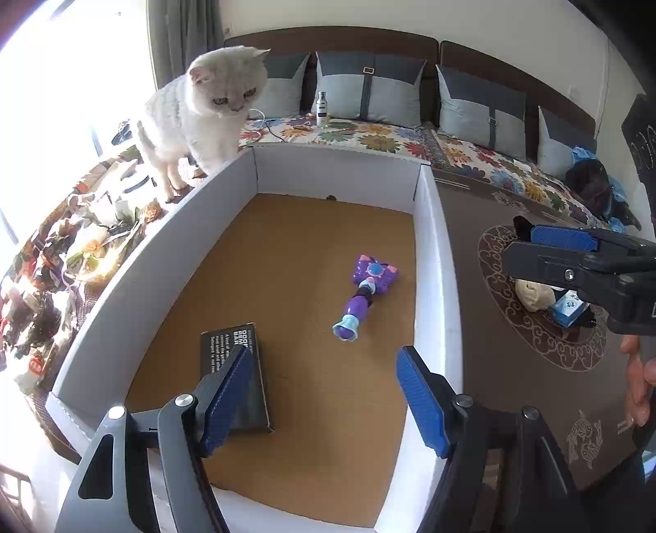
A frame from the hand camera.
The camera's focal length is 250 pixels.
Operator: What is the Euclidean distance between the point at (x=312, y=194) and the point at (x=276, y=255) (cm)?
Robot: Looks like 15.5 cm.
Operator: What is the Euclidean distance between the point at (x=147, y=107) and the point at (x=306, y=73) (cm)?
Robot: Looks like 110.0 cm.
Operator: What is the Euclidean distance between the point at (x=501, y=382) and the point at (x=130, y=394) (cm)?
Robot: Looks like 42.1 cm.
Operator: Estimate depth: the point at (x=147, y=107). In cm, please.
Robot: Its depth is about 33.6 cm.
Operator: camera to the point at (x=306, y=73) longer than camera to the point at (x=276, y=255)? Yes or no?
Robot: Yes.
